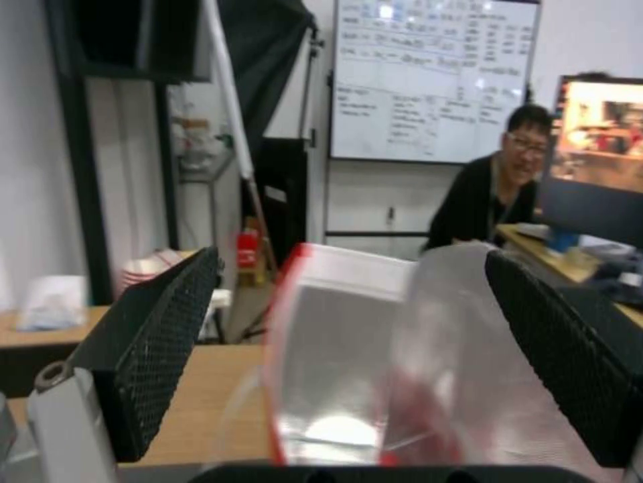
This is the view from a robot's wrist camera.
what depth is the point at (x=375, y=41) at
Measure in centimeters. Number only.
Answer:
224.3
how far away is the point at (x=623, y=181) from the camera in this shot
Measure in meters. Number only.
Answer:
1.012
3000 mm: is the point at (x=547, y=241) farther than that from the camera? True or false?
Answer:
false
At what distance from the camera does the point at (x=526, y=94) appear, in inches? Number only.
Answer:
96.6
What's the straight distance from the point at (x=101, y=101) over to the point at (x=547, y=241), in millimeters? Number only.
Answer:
1489
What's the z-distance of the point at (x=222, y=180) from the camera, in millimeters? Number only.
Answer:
1952
